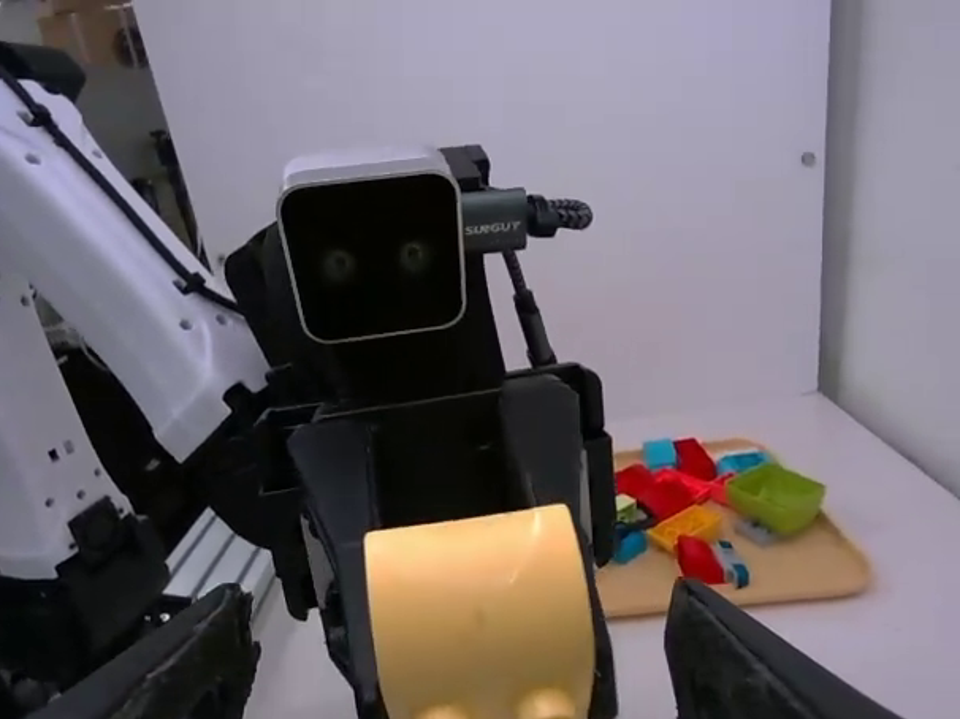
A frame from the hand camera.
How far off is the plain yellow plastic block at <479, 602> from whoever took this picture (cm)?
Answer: 9.3 cm.
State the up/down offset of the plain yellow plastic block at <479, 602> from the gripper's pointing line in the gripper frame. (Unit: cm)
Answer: Up by 0.3 cm.
